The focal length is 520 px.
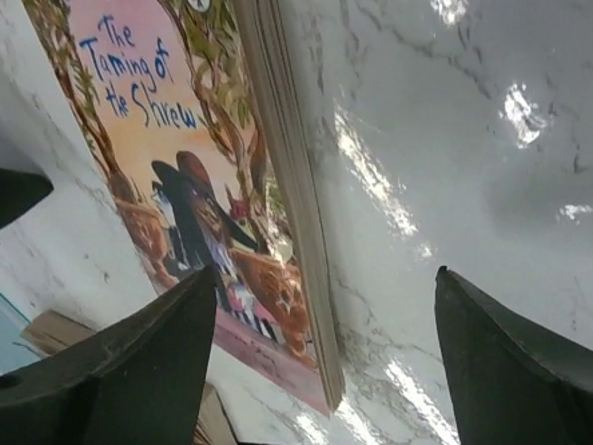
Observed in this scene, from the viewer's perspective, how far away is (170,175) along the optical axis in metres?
0.220

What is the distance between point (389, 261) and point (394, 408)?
93 mm

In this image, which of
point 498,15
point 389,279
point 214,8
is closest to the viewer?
point 498,15

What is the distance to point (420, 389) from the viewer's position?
0.227 metres

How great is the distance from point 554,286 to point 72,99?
0.211 metres

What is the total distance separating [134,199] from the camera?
0.258 m

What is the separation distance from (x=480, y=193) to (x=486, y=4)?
0.055 metres

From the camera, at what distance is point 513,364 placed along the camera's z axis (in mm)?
84

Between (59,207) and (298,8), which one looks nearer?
(298,8)

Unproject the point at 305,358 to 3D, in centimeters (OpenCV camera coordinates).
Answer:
(0.4, 5.7, 22.1)

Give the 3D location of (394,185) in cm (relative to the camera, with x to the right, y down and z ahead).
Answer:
(3.2, -1.2, 17.0)

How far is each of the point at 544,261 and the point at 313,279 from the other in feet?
0.279

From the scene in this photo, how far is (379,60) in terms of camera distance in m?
0.147

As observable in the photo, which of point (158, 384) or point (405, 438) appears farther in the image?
point (405, 438)

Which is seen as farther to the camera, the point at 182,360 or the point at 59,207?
the point at 59,207

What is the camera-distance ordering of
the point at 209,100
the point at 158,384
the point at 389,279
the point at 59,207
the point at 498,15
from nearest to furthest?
1. the point at 158,384
2. the point at 498,15
3. the point at 209,100
4. the point at 389,279
5. the point at 59,207

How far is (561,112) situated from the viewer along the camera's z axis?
0.413 feet

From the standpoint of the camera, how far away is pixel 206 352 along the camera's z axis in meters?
0.138

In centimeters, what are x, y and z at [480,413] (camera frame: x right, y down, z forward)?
(3.7, 3.9, 10.4)

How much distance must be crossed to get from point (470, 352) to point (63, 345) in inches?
15.13

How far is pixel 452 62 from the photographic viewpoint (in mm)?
135

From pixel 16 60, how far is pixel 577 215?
257 mm

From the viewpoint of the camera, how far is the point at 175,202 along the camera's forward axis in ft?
0.760
